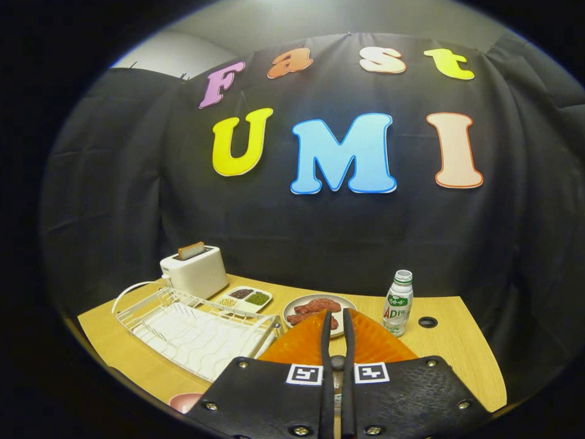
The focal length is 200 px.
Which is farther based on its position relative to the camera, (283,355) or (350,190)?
(350,190)

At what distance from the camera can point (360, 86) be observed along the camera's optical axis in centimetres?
56.8

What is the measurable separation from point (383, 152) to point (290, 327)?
63.0 cm

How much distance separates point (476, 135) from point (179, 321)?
3.716 ft

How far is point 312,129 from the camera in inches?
25.88

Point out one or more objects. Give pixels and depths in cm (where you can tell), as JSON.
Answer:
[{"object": "orange plate", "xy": [381, 346]}, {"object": "white toaster", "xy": [195, 271], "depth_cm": 58.7}, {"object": "wooden table", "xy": [458, 352], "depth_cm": 23.7}, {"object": "small divided tray", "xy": [246, 297], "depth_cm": 60.8}, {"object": "upright small bottle", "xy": [398, 302], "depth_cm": 34.0}]

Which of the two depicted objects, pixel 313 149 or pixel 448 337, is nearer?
pixel 448 337

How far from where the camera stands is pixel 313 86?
643mm

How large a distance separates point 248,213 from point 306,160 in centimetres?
31.5

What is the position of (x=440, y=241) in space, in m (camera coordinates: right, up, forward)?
(0.446, -0.074, 0.505)

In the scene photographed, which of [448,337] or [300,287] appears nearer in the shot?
[448,337]

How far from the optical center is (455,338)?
0.950ft

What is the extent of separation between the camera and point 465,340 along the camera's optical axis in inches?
10.52

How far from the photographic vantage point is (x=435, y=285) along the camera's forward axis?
1.695ft

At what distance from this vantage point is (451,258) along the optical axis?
490 mm

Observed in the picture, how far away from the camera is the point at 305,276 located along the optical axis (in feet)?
2.342

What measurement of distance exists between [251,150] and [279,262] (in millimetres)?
506

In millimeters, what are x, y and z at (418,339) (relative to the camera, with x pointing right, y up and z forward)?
(278, -329, 333)
